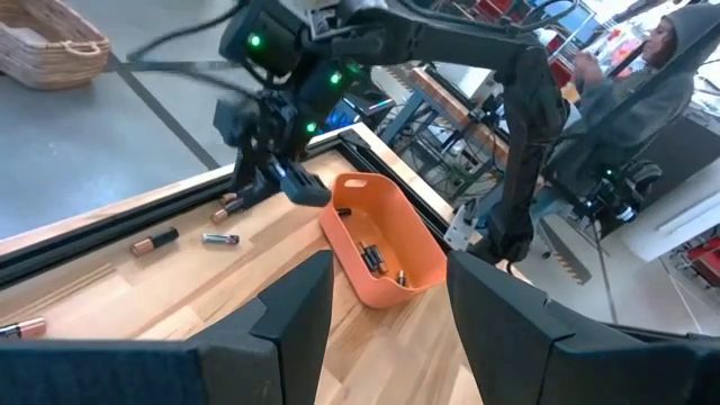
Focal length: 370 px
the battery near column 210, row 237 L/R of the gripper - Left
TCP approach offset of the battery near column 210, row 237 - 296mm
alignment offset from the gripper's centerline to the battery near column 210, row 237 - 191mm to the left, 128mm down
